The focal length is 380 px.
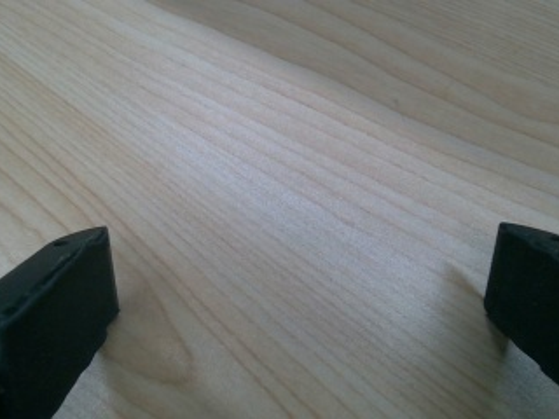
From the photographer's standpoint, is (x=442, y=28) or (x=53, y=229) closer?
(x=53, y=229)

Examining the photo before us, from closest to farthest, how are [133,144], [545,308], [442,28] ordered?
[545,308]
[133,144]
[442,28]

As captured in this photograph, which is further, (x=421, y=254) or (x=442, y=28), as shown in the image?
(x=442, y=28)

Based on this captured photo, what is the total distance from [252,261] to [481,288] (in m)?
0.059

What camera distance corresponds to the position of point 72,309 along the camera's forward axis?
6.4 cm

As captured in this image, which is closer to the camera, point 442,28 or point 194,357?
point 194,357

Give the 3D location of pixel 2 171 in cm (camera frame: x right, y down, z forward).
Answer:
(-8.2, -1.1, 10.9)

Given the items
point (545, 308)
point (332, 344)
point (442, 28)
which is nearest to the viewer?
point (545, 308)

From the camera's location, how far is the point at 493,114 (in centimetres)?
12.5

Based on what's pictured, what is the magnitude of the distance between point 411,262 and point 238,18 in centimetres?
10.9

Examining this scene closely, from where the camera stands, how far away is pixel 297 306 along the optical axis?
9.5cm

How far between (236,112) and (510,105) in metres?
0.090

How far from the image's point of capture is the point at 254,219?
0.346 ft

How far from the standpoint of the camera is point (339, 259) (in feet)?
0.332

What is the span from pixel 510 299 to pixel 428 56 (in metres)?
0.094

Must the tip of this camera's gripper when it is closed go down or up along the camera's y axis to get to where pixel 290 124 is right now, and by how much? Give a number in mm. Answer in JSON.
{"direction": "up", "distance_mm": 33}

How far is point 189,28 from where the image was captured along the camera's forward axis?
0.140 meters

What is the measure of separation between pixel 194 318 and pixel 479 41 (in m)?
0.138

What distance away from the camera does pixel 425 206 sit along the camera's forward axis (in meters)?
0.109

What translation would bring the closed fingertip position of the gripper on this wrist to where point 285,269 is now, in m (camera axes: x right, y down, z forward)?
(-0.003, 0.009, -0.013)

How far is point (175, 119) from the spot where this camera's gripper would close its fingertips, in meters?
0.052

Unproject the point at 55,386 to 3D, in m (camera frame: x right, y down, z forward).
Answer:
(-0.036, 0.029, 0.060)

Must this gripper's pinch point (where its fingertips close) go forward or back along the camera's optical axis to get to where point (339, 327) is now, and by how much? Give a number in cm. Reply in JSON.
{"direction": "back", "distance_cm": 1.9}

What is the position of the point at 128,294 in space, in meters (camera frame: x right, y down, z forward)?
(-0.038, 0.021, 0.095)

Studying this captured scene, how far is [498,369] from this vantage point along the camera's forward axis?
0.090 meters

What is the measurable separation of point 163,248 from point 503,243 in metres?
0.080

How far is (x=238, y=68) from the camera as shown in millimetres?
131
